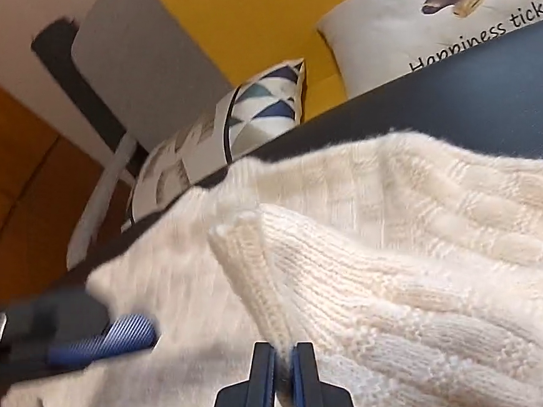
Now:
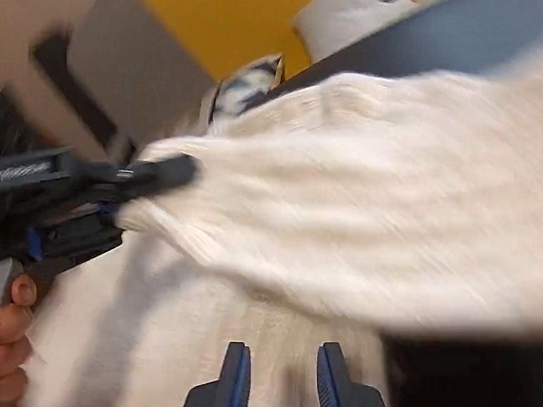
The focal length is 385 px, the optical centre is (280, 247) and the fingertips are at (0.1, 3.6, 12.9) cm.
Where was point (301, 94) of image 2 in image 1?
[350, 150]
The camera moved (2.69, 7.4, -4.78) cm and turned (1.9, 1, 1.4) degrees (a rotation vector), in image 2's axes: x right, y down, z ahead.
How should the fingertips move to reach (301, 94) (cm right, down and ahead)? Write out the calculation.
Same point in image 1: (350, 150)
Lens distortion: too large to triangulate
Estimated depth ≈ 30.3 cm
Right of the camera ≈ 1.7 cm
Down from the camera ≈ -12.7 cm
From the fingertips = (right, down, depth) - fingertips = (1.7, -12.7, 30.3) - (0.1, 3.6, 12.9) = (1.6, -16.3, 17.4) cm
If I closed now, would that point be between the fingertips? no
